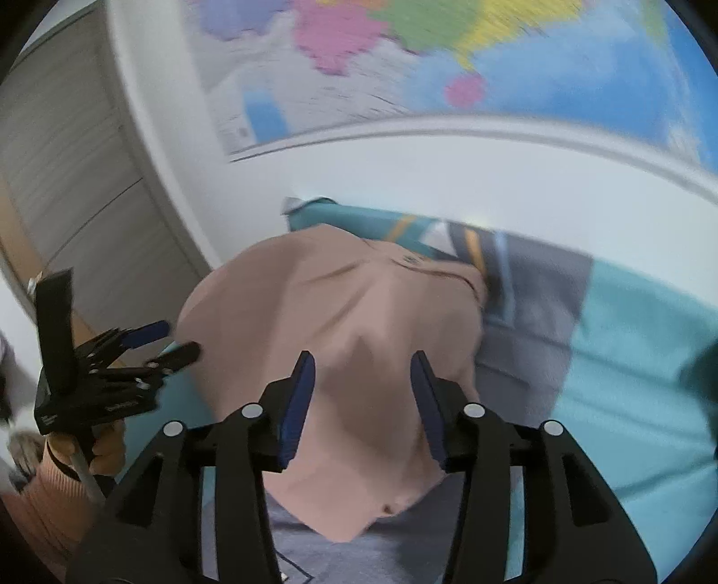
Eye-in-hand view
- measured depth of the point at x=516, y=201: 20.9 centimetres
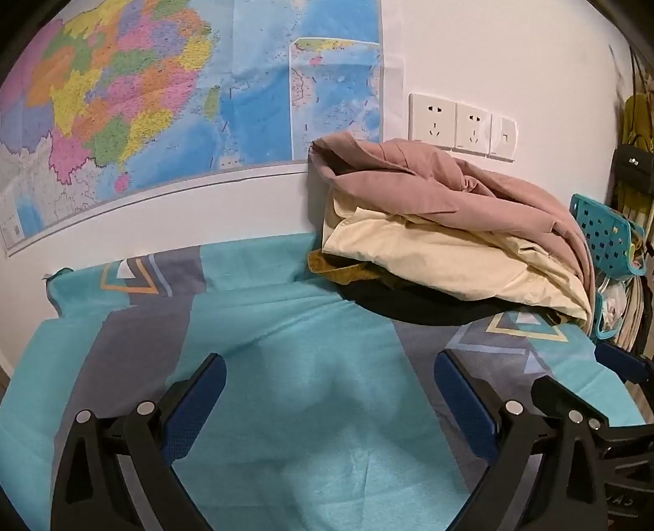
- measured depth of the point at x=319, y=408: 20.0 centimetres
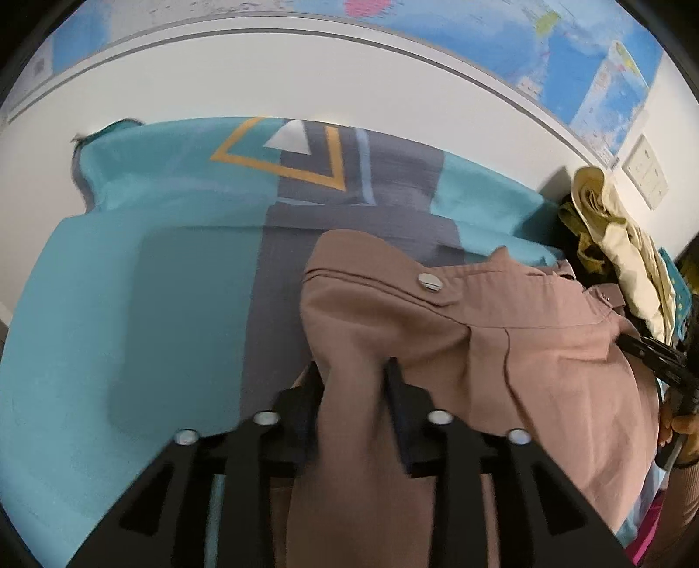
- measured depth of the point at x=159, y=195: 19.0 centimetres
